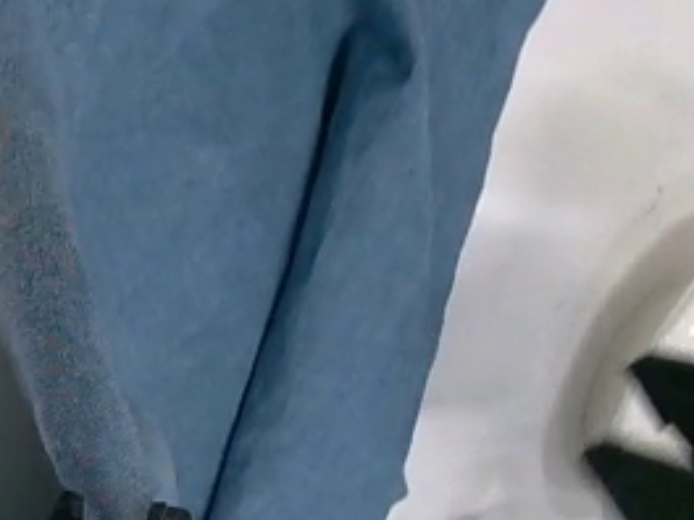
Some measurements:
| the cloth at column 293, row 164/the white plate at column 687, row 308 farther from lens | the white plate |
| the spot at column 432, row 479 z distance from camera | 53.3 centimeters |
| distance from camera to the spot at column 513, row 481 | 60.3 centimeters |
